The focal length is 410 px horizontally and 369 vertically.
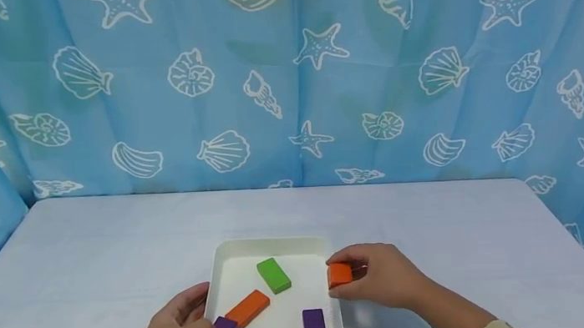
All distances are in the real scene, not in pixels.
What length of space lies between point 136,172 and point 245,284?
12.72 inches

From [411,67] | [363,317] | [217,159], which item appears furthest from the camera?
[217,159]

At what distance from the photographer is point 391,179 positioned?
0.88m

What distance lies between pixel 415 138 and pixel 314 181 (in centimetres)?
22.9

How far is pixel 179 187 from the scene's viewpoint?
0.85 meters

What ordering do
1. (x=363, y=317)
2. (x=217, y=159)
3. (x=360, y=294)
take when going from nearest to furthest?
(x=360, y=294), (x=363, y=317), (x=217, y=159)

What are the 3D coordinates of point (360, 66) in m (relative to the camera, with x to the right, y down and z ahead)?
(0.118, -0.187, 0.700)

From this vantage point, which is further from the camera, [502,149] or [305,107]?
[502,149]

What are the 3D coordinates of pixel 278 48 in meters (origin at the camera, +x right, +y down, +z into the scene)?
(-0.022, -0.207, 0.663)

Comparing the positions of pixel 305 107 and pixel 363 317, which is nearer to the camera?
pixel 363 317

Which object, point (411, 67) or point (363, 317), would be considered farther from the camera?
point (411, 67)

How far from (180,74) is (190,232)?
0.30m

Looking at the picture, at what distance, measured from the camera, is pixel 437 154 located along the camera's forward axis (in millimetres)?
835

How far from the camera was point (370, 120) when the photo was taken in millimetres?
761

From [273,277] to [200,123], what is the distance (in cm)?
31.9

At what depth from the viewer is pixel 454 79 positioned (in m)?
0.73

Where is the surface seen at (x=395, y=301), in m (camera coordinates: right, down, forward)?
(0.128, 0.188, 0.511)

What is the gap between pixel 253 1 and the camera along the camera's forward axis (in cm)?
61.4

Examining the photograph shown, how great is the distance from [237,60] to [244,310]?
0.43 meters

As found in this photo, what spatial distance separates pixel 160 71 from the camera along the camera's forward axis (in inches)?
26.81

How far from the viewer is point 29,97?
0.71 meters

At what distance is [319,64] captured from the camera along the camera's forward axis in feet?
2.30

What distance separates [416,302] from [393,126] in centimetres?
39.1
